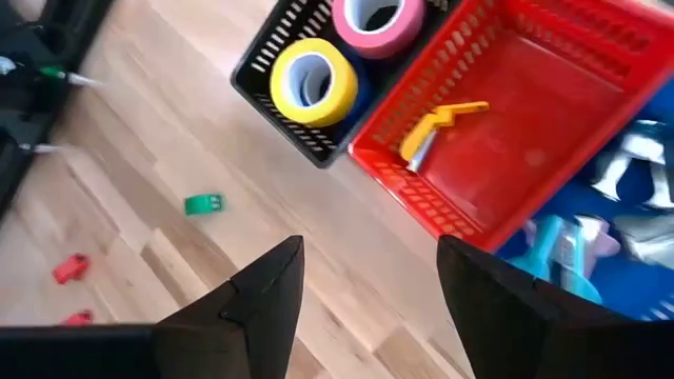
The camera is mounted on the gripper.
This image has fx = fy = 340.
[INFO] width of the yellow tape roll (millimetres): 67
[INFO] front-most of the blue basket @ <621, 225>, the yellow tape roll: blue basket
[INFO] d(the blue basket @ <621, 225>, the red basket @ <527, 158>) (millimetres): 67
